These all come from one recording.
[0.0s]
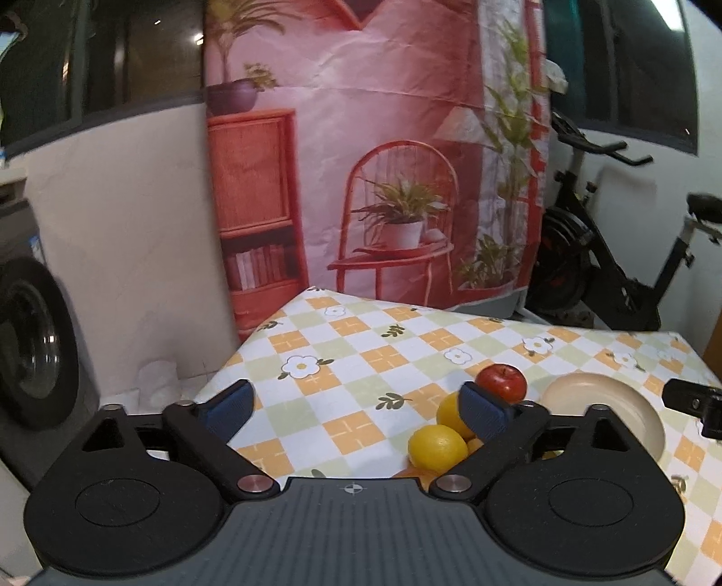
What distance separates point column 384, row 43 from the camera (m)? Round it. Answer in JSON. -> {"estimate_m": 0.72}
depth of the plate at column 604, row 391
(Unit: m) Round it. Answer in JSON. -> {"estimate_m": 0.38}
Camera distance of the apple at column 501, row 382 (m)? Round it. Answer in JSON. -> {"estimate_m": 0.36}
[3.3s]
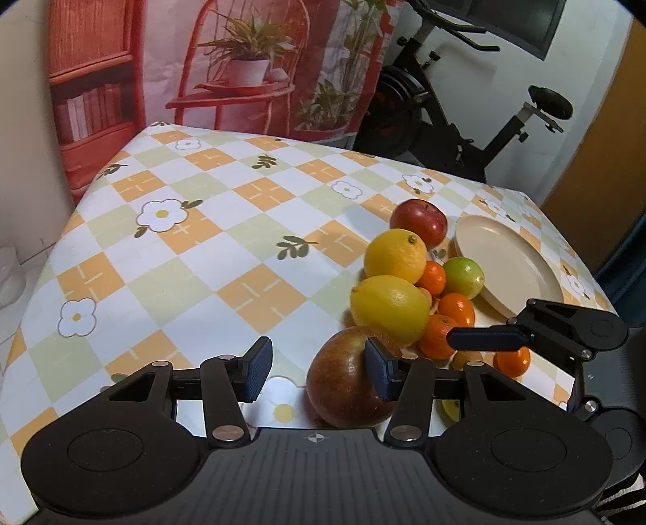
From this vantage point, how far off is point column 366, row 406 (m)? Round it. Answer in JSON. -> {"estimate_m": 0.15}
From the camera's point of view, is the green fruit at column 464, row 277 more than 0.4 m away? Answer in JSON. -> {"estimate": false}
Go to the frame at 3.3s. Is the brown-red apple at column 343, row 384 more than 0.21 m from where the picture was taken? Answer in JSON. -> {"estimate": false}
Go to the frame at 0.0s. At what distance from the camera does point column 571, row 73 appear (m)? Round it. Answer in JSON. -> {"estimate_m": 1.27}
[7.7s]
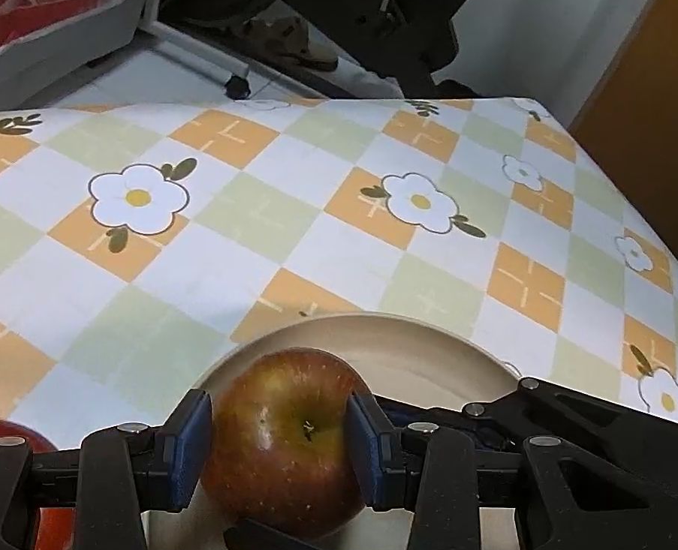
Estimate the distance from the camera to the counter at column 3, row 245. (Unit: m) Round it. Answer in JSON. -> {"estimate_m": 0.25}
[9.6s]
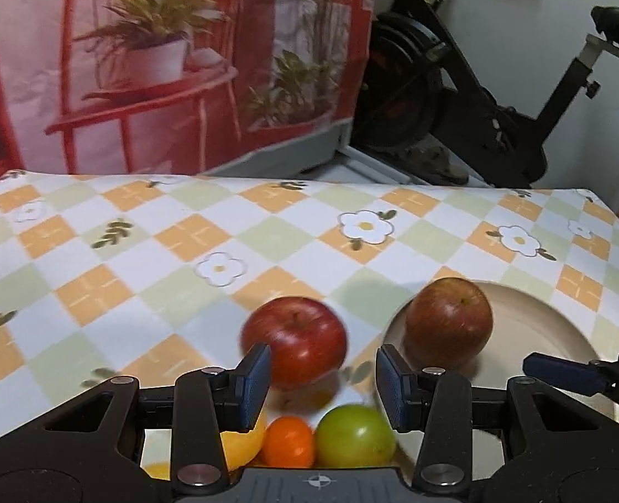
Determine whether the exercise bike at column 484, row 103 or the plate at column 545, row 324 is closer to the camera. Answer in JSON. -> {"estimate": "plate"}
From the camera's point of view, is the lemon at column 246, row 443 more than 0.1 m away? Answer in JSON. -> {"estimate": true}
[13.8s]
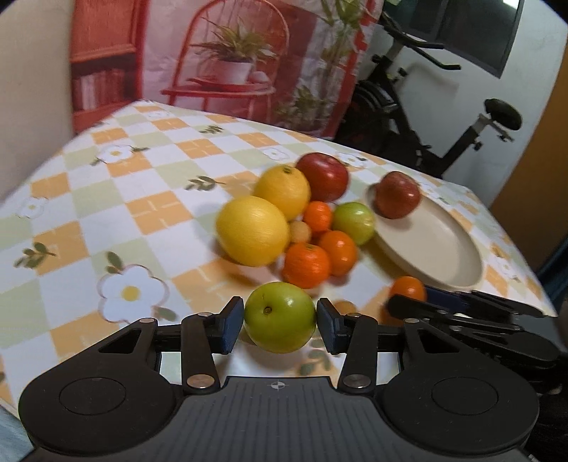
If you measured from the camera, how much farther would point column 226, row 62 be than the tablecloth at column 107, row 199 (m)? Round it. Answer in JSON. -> {"estimate_m": 0.48}
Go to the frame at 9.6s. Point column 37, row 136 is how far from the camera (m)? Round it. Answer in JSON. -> {"estimate_m": 0.61}
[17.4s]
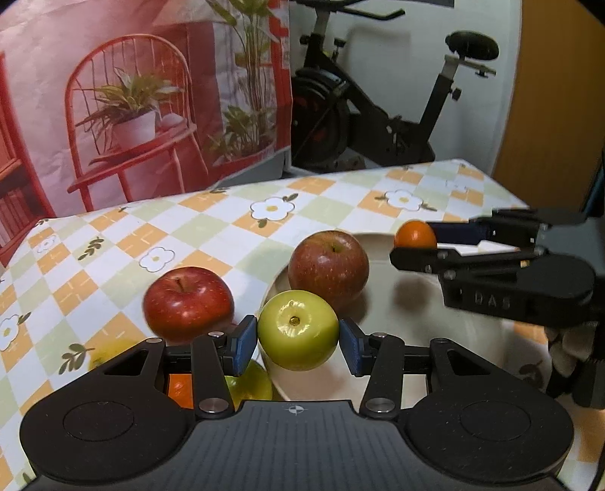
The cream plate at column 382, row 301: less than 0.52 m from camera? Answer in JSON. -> {"estimate": true}
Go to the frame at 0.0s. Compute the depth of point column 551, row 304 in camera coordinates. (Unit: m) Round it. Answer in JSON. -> {"estimate_m": 1.40}
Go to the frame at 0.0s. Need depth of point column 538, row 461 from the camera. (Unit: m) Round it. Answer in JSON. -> {"estimate_m": 0.06}
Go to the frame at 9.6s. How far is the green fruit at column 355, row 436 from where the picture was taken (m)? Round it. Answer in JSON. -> {"estimate_m": 0.21}
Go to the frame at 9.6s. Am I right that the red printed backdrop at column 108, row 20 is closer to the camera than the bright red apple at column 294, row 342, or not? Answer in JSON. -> {"estimate": false}
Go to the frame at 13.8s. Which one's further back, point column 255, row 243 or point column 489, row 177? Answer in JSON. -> {"estimate": "point column 489, row 177"}
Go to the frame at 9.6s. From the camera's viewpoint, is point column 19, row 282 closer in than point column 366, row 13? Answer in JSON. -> {"estimate": true}
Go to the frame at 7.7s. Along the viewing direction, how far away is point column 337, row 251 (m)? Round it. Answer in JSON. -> {"estimate_m": 0.31}
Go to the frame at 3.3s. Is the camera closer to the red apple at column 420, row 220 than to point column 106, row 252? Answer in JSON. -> {"estimate": false}
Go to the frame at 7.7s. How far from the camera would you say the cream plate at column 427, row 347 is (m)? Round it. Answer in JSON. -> {"estimate_m": 0.26}
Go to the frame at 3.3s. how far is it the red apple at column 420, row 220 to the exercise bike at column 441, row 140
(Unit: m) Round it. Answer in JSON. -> {"estimate_m": 1.17}
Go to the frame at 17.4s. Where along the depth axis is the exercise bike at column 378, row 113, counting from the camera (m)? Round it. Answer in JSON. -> {"estimate_m": 0.90}
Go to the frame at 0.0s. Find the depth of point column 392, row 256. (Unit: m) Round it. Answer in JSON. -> {"estimate_m": 1.02}
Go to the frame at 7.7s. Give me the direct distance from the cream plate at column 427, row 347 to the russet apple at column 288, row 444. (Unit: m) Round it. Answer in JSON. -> {"estimate_m": 0.13}
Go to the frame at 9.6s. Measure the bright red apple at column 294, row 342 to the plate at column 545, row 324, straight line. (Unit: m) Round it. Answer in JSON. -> {"estimate_m": 0.22}
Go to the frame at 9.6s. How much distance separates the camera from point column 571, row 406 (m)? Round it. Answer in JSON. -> {"estimate_m": 0.07}
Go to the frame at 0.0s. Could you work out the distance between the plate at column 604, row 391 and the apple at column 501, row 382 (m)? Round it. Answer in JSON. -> {"estimate_m": 0.19}
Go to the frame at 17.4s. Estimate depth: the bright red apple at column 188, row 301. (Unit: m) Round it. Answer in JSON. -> {"estimate_m": 0.18}
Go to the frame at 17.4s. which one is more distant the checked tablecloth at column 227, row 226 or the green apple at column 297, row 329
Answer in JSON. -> {"estimate": "checked tablecloth"}
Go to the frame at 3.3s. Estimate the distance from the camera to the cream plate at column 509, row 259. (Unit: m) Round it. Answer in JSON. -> {"estimate_m": 0.38}
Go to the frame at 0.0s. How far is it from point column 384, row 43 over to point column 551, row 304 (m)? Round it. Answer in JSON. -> {"estimate_m": 1.30}
